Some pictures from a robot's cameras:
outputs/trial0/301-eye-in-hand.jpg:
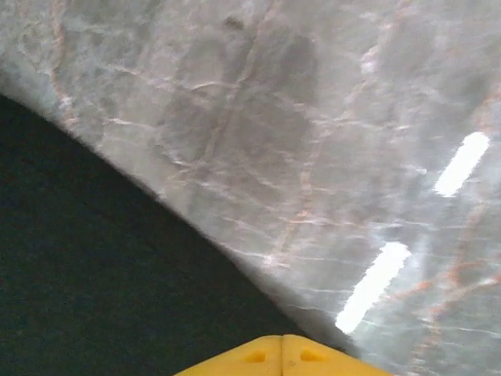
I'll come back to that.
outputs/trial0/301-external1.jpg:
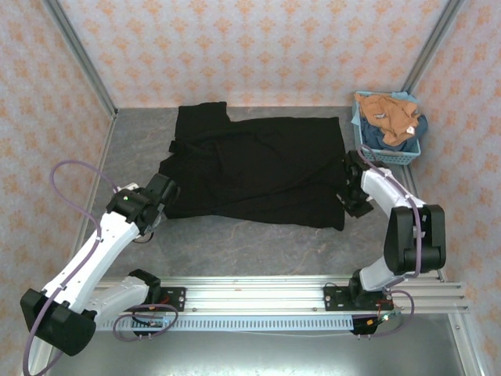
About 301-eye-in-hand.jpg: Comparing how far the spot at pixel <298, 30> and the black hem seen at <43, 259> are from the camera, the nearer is the spot at pixel <298, 30>.
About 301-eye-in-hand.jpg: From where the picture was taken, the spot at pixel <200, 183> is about 13 cm away.
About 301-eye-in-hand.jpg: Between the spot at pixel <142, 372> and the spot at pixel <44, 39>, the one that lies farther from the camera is the spot at pixel <142, 372>.
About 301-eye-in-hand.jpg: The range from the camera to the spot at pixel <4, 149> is 13 cm.
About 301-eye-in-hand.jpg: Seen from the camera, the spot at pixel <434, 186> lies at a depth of 12 cm.
